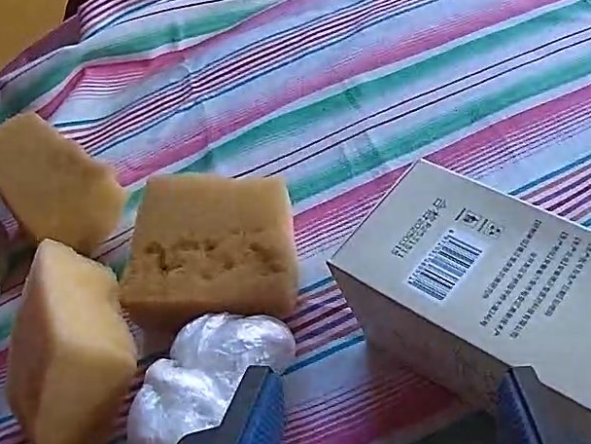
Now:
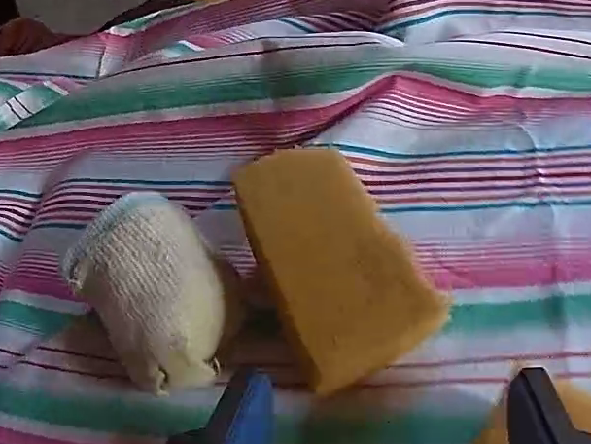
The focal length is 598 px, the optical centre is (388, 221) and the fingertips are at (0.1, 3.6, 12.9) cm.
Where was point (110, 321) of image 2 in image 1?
out of view
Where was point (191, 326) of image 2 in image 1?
out of view
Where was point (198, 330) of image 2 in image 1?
out of view
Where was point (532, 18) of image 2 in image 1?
out of view
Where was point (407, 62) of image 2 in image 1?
[89, 53]
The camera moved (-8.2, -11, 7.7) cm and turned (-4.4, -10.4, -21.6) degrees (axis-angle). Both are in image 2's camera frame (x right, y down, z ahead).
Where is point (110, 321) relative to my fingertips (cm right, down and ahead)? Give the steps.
In image 1: out of view, so can't triangulate
Depth by eye ≈ 20.2 cm
Right of the camera ≈ -10.3 cm
Down from the camera ≈ 3.7 cm
Offset = (right, down, depth) − fingertips = (-10.3, 3.7, 20.2) − (0.1, 3.6, 12.9) = (-10.4, 0.1, 7.3) cm
Between the fingers? no
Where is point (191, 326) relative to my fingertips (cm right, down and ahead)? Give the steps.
In image 1: out of view, so can't triangulate
Depth by eye ≈ 19.6 cm
Right of the camera ≈ -6.8 cm
Down from the camera ≈ 3.6 cm
Offset = (right, down, depth) − fingertips = (-6.8, 3.6, 19.6) − (0.1, 3.6, 12.9) = (-6.9, 0.0, 6.7) cm
Between the fingers? no
